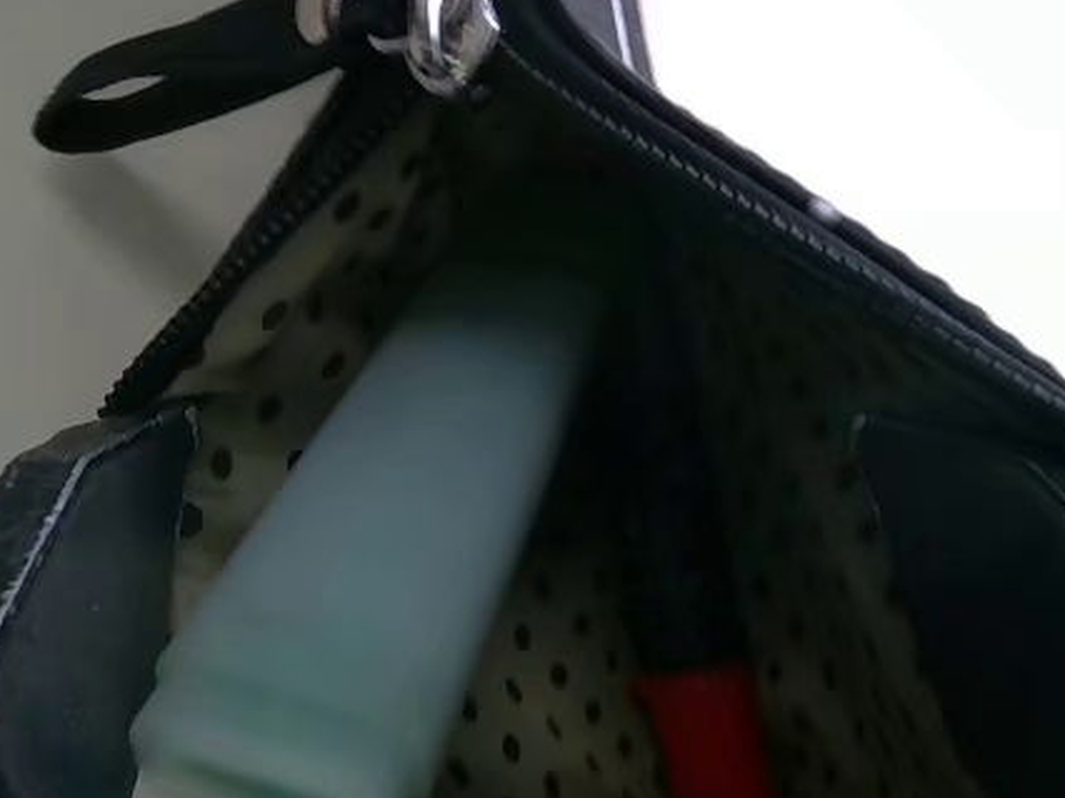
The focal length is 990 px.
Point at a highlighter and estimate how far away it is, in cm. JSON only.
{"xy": [378, 571], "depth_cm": 8.0}
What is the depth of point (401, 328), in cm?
10.1
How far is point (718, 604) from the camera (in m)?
0.115
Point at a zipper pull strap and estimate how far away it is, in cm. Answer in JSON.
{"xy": [173, 68], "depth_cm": 10.7}
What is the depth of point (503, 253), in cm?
10.5
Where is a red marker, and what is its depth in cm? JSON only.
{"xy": [688, 719], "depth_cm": 11.4}
